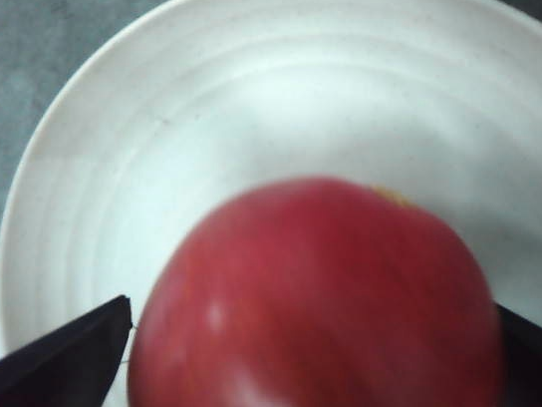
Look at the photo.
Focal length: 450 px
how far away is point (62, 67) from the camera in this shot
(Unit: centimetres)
16.1
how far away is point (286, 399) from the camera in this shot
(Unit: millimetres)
69
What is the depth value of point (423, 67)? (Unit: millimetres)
110
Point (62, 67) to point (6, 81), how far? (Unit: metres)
0.027
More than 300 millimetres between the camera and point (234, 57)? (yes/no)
no
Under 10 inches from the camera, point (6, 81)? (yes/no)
yes
